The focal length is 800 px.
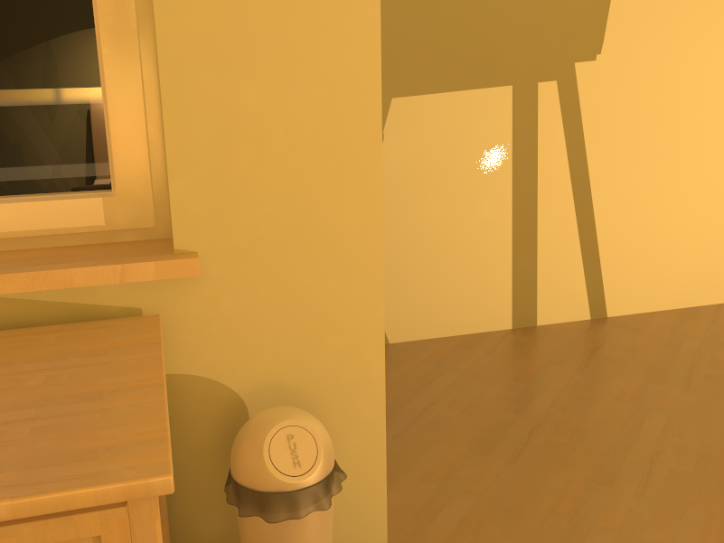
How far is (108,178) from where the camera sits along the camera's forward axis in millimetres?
1780

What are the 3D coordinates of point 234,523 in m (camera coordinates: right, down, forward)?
(-0.30, 0.60, 1.92)

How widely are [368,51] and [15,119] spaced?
754 millimetres

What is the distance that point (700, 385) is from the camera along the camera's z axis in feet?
9.77

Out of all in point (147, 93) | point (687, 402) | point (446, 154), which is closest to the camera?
point (147, 93)

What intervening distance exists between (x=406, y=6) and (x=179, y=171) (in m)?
1.73

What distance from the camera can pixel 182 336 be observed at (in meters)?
1.76

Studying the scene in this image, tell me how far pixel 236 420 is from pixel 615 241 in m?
2.33

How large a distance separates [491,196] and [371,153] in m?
1.72

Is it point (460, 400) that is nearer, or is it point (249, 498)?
point (249, 498)

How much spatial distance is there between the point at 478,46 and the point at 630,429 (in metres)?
1.59

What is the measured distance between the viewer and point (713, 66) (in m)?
3.50

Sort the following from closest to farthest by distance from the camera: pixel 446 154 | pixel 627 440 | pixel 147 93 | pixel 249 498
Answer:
pixel 249 498 → pixel 147 93 → pixel 627 440 → pixel 446 154

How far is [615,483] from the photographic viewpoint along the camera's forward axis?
2347mm

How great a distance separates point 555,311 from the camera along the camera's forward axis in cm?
363

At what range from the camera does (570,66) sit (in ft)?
10.9

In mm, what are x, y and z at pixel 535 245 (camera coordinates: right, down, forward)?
(766, -116, 3514)

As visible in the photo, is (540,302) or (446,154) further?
(540,302)

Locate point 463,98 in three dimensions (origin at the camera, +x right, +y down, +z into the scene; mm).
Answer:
(413, -705, 3247)

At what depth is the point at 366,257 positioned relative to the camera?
5.97 feet

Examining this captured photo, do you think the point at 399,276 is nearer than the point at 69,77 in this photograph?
No

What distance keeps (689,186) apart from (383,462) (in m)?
2.37

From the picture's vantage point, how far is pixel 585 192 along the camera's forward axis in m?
3.51
